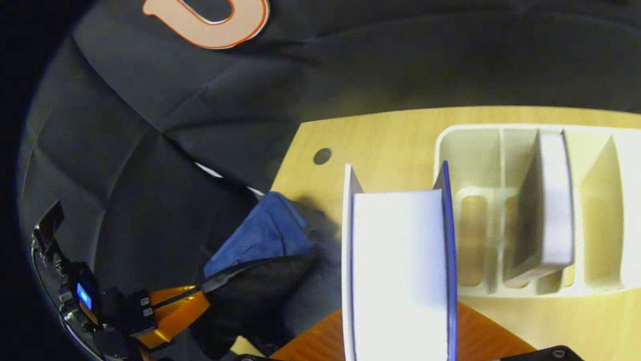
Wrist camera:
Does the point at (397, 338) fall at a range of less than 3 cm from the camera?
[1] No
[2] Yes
[1]
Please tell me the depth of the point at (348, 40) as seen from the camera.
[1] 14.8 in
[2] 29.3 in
[1]
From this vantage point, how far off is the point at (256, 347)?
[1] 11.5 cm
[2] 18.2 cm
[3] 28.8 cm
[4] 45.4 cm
[4]
